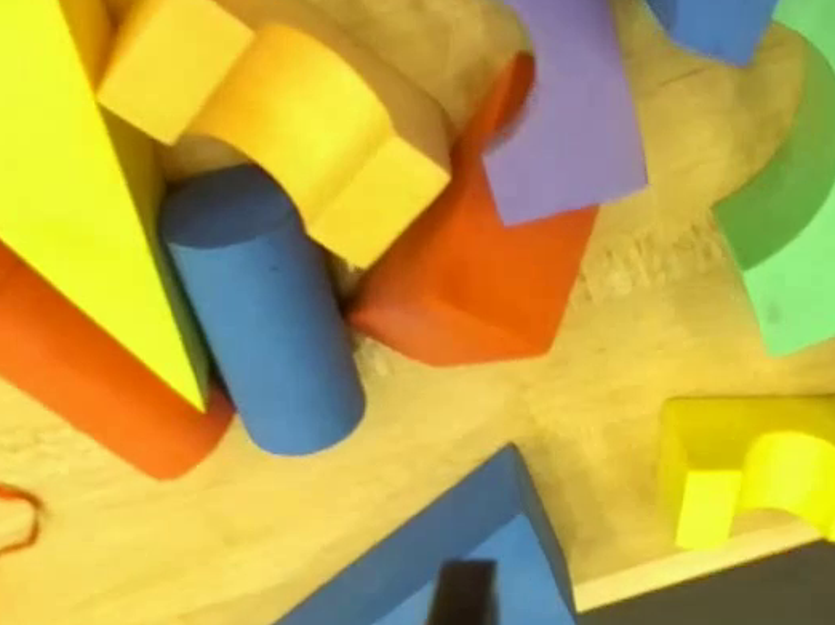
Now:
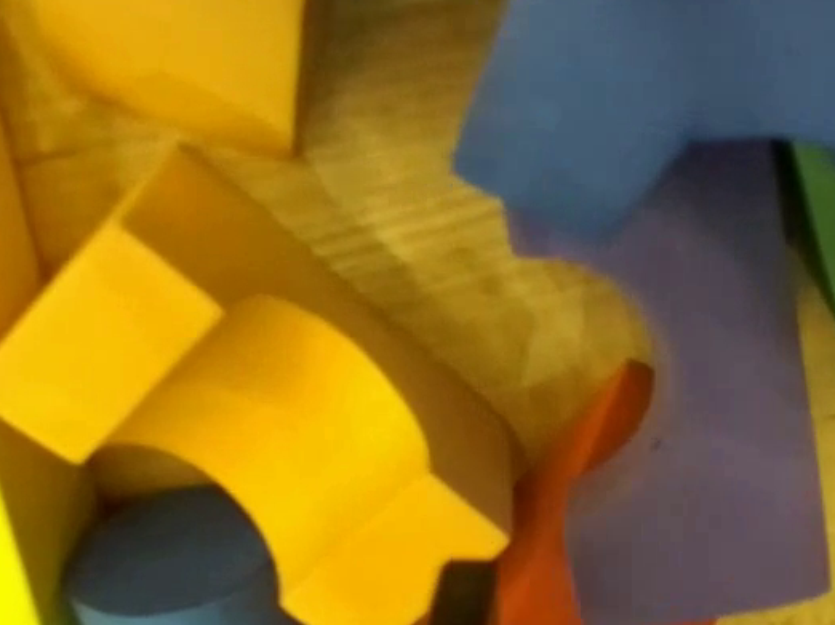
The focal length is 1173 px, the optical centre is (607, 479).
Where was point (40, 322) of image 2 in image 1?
[139, 50]
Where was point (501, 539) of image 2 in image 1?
[444, 177]
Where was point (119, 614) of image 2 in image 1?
[200, 248]
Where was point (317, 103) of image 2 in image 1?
out of view
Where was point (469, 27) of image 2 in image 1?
out of view
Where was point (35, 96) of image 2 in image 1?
out of view
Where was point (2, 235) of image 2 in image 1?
out of view
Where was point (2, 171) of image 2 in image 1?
out of view
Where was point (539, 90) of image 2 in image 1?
out of view
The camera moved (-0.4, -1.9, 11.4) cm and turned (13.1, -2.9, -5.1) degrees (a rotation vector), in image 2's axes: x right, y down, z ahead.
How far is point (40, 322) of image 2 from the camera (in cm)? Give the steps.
Same point in image 1: (139, 50)
Lens distortion: small
Without the rotation = (139, 50) rotated by (-13.1, 2.9, 5.1) degrees = (256, 306)
Disparity in x = 256 − 40 = 216 px
Pixels from centre = 256 − 607 = -351 px
Depth = (focal length × move right − pixels from centre × move ahead) ÷ disparity = (1173 × (-0.4) − (-351) × 11.4) ÷ 216 = (-469.2 − (-4001.4)) ÷ 216 = 3532.2 ÷ 216 = 16.4 cm
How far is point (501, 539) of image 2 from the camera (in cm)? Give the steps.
Same point in image 1: (444, 177)
Lens distortion: small
Without the rotation = (444, 177) rotated by (-13.1, 2.9, 5.1) degrees = (523, 442)
Disparity in y = 442 − 539 = -97 px
Pixels from centre = 442 − 479 = -37 px
Depth = (focal length × move down − pixels from centre × move ahead) ÷ disparity = (1173 × (-1.9) − (-37) × 11.4) ÷ (-97) = (-2228.7 − (-421.8)) ÷ (-97) = -1806.9 ÷ (-97) = 18.6 cm
